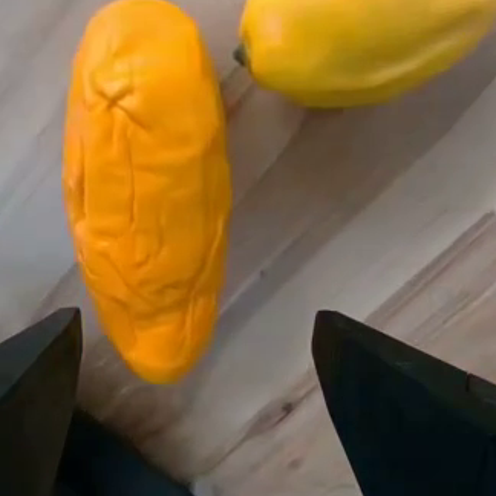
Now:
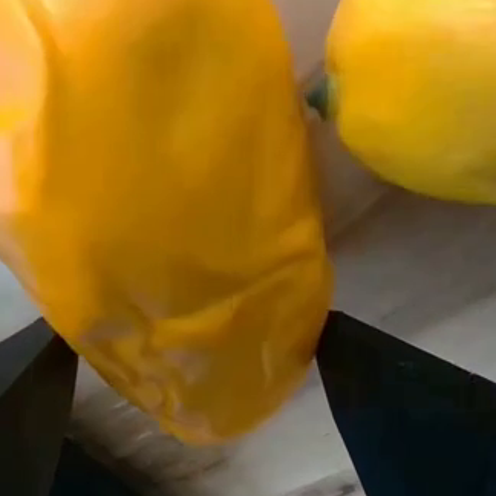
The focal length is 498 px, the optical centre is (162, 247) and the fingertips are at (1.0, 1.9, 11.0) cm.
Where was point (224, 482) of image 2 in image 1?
[193, 428]
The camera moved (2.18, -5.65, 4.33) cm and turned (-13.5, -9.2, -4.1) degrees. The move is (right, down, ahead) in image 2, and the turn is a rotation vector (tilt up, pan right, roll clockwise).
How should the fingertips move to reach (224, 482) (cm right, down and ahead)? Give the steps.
Same point in image 1: (193, 428)
Lens distortion: small
Without the rotation = (193, 428) rotated by (13.5, 9.2, 4.1) degrees = (262, 310)
Disparity in y = 310 - 482 = -172 px
Pixels from centre = 310 - 247 = 63 px
Depth = (focal length × move down - pixels from centre × move ahead) / disparity = (498 × (-5.65) - 63 × 4.33) / (-172) = (-2813.7 - 272.79) / (-172) = -3086.49 / (-172) = 17.9 cm
Right of the camera = (x - centre x) × depth / focal length = (224 - 162) × 17.9 / 498 = 2.2 cm
Down from the camera = (y - centre y) × depth / focal length = (482 - 247) × 17.9 / 498 = 8.4 cm
From the fingertips = (right, down, depth) - fingertips = (2.2, 8.4, 17.9) - (1.0, 1.9, 11.0) = (1.2, 6.5, 6.9) cm
If I closed now, would that point be between the fingertips? no
